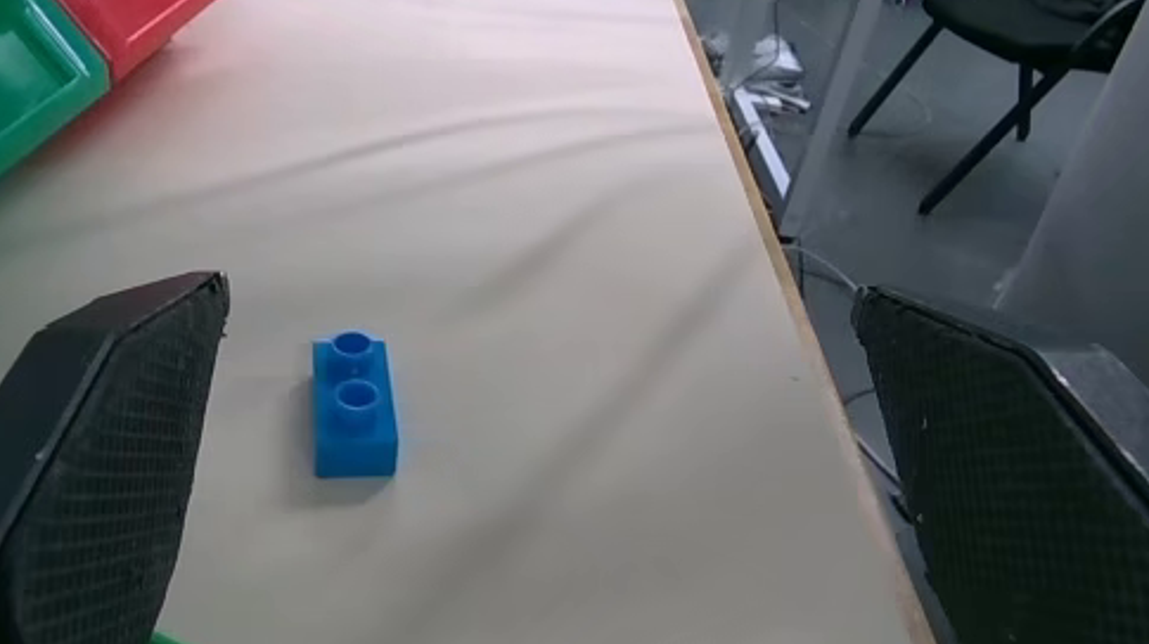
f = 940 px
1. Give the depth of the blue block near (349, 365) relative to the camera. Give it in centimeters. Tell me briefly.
Measured from the camera, the blue block near (349, 365) is 19.6 cm away.
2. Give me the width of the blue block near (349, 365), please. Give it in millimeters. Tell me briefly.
Edge to edge, the blue block near (349, 365) spans 16 mm.
